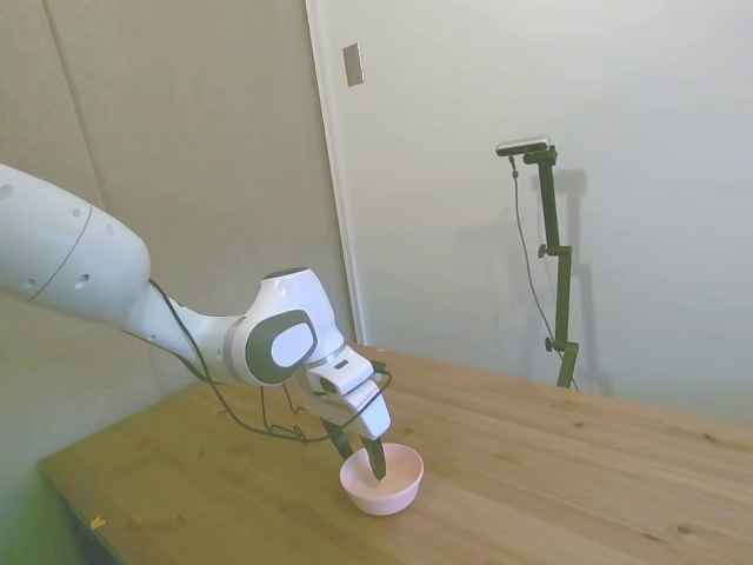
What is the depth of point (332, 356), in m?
0.659
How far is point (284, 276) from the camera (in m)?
0.627
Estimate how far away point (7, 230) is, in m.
0.379
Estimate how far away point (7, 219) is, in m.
0.378
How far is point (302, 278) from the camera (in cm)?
63.7
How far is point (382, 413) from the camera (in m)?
0.644
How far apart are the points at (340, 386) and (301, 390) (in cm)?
16.7
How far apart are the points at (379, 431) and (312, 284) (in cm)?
22.4
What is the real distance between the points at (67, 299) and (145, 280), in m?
0.073
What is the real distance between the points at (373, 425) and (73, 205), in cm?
43.6
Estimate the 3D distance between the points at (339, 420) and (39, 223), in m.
0.465
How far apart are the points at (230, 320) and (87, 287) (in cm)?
21.5
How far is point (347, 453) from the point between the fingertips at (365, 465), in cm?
4.2
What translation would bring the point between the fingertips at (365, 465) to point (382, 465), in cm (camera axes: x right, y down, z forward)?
2.8, -1.6, -4.1
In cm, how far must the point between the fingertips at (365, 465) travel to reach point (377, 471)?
5.3
